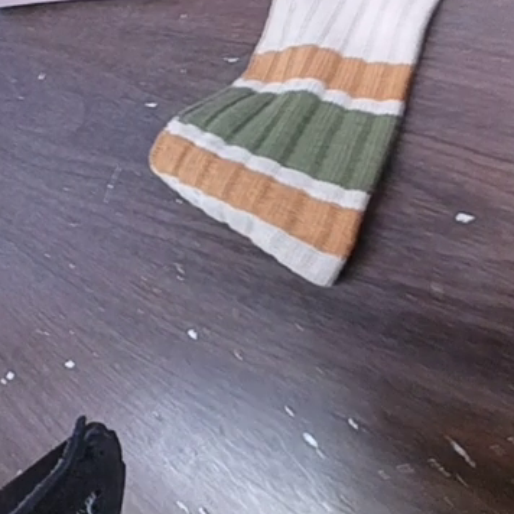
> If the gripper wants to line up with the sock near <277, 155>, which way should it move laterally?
left
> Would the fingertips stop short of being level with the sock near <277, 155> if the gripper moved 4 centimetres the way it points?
yes
